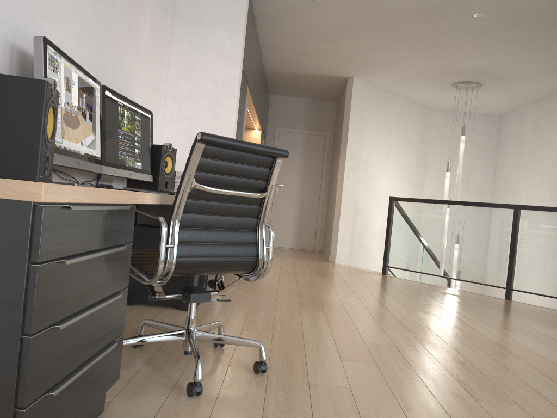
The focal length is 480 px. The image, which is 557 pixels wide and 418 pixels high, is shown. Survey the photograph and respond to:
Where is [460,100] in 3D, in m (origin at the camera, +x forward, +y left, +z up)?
(7.72, -2.92, 1.73)

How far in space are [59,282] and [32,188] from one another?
0.24 m

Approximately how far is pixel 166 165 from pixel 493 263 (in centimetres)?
374

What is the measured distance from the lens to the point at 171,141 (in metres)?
4.02

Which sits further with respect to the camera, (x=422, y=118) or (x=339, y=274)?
(x=422, y=118)

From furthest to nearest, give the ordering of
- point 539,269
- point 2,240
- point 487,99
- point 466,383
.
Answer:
point 487,99
point 539,269
point 466,383
point 2,240

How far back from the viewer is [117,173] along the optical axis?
8.68 feet

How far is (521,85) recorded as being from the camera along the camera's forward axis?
659cm

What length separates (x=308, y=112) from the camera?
8.57m

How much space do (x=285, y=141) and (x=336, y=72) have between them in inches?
80.6

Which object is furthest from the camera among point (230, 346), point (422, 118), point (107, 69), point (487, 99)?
point (422, 118)

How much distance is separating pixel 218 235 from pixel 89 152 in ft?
2.56

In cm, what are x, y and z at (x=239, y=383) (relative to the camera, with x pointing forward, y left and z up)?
(200, 16, -72)

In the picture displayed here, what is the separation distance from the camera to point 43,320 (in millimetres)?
1059

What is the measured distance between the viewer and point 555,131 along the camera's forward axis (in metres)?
6.68

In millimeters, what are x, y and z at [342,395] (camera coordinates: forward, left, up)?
(1978, -262, -764)

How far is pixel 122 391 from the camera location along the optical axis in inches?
71.2

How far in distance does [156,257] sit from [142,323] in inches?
14.6

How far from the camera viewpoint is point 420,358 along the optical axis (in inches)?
102

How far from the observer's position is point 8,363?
101 cm

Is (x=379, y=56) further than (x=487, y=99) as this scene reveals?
No

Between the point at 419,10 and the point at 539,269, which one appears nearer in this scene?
the point at 419,10

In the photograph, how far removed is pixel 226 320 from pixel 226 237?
115 cm
